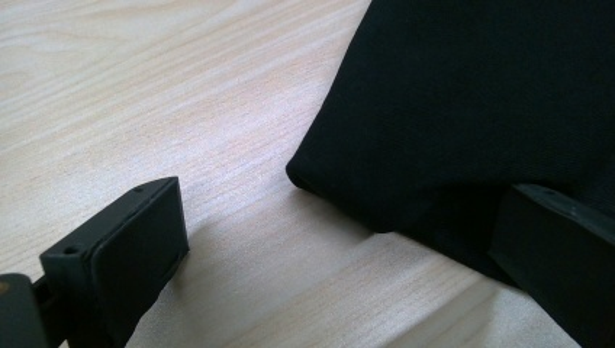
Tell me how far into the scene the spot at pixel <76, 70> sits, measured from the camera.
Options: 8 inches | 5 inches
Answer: 5 inches
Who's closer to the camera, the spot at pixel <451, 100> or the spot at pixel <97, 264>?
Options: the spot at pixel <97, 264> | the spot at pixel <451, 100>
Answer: the spot at pixel <97, 264>
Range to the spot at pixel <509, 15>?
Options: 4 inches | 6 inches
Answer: 4 inches
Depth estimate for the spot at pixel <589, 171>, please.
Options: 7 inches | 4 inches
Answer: 4 inches
